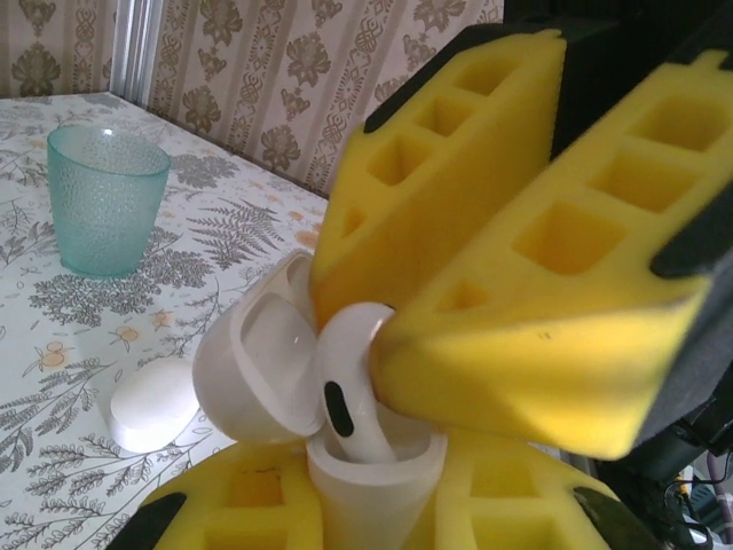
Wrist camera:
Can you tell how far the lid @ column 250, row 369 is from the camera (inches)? 2.2 inches
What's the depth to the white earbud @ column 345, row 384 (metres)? 0.061 metres
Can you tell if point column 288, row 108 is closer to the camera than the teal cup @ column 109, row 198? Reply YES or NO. NO
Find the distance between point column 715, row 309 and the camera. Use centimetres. 5.0 centimetres
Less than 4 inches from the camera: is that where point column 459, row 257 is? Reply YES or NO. YES
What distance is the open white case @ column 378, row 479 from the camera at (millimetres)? 58 millimetres
